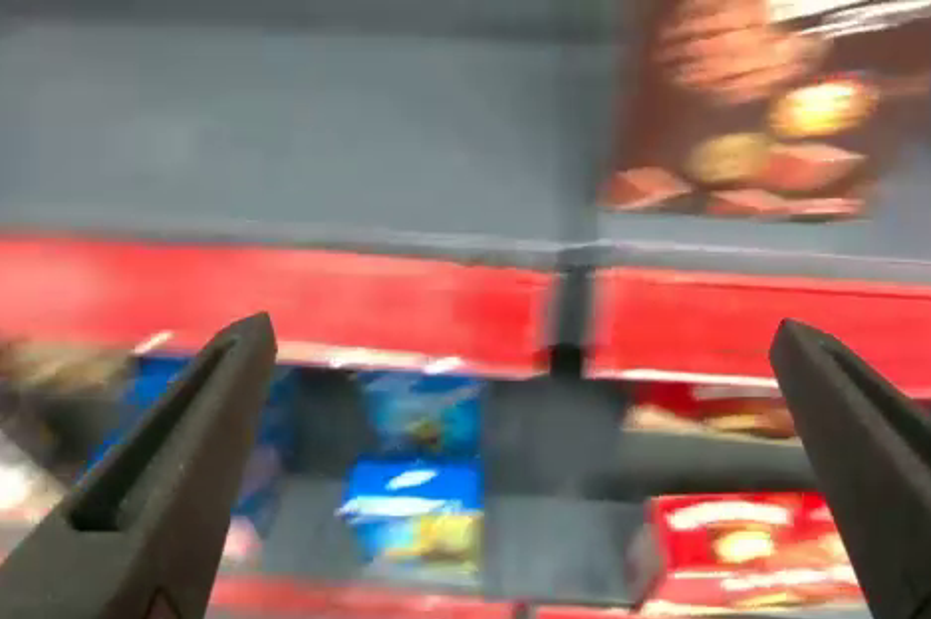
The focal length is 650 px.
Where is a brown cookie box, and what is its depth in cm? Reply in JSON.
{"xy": [729, 52], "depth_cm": 18.2}
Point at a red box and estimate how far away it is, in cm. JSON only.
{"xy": [733, 552], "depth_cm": 47.3}
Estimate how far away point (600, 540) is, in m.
0.592
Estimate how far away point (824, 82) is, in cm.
18.6
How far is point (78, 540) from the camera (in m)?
0.074
